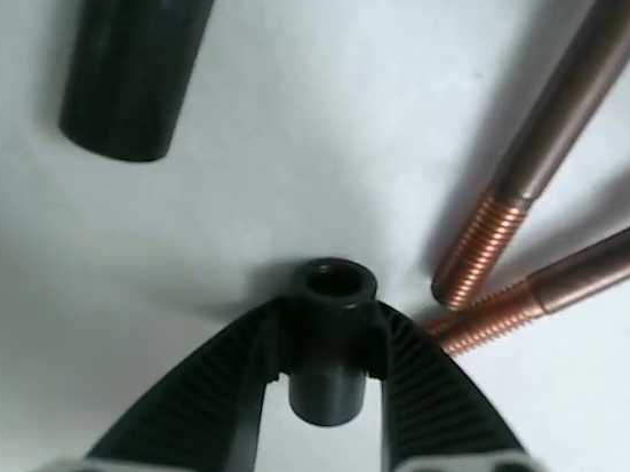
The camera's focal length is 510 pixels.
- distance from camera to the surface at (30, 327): 12.0 cm
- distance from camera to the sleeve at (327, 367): 11.7 cm
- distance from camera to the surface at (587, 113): 8.8 cm
